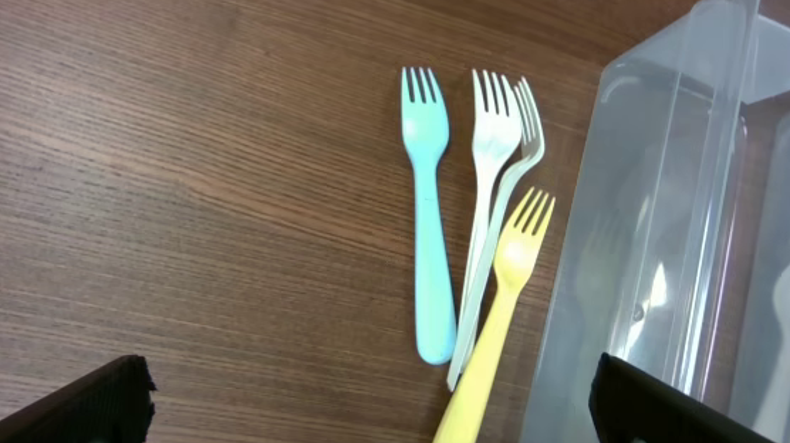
side-to-side offset of the yellow fork @ (529, 222) from fingertips
[centimetres] Format: JSON Count left as positive.
Answer: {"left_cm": -8.8}
Are my finger tips less than 9 centimetres off from the blue fork @ (424, 115)? Format: JSON
Answer: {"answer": false}
Is the target, the white fork @ (532, 128), left or right of where the fingers are? Format: JSON
Answer: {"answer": "right"}
Does the TCP fall short of the white fork @ (532, 128) after 42 centimetres along its heading? Format: JSON
Answer: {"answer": false}
How far does the hand have to reach forward to get level with the yellow fork @ (529, 222) in centimetres? Format: JSON
Answer: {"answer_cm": 16.1}
